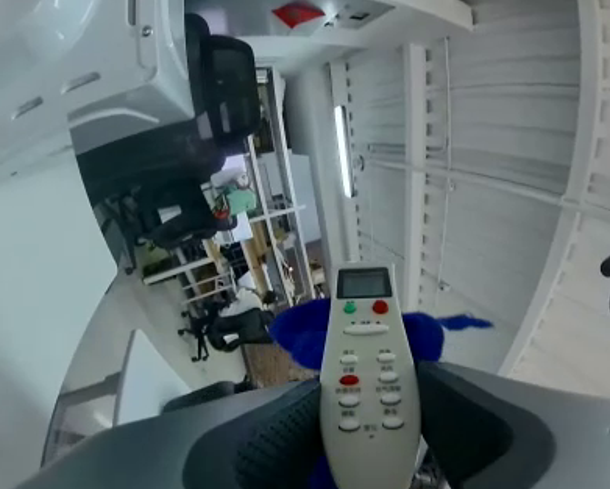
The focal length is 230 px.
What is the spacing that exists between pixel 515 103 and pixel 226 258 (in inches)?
144.74

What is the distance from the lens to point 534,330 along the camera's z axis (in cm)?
125.5

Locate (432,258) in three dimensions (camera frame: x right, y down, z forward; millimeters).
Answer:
(1488, 163, 2465)

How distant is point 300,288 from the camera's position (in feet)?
15.09

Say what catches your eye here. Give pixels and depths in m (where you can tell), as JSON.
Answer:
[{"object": "white remote control", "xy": [368, 389]}, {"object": "cloth", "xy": [297, 327], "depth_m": 0.145}]

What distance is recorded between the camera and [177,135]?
693mm

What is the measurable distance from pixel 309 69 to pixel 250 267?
3015 mm

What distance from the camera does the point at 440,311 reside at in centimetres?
259.7

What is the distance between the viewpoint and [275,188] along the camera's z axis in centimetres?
391.9

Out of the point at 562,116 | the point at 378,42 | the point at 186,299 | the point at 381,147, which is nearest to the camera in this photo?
the point at 562,116

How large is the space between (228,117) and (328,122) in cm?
315.6

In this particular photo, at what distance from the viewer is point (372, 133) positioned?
2791 mm

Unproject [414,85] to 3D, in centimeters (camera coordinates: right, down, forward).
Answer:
(92.2, -149.6, 176.1)

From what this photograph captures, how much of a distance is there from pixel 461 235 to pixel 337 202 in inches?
93.16

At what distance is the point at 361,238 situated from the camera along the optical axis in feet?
13.26

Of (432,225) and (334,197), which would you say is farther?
(334,197)

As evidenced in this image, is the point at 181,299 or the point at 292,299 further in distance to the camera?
the point at 292,299

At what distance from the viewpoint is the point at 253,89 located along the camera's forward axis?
29.19 inches
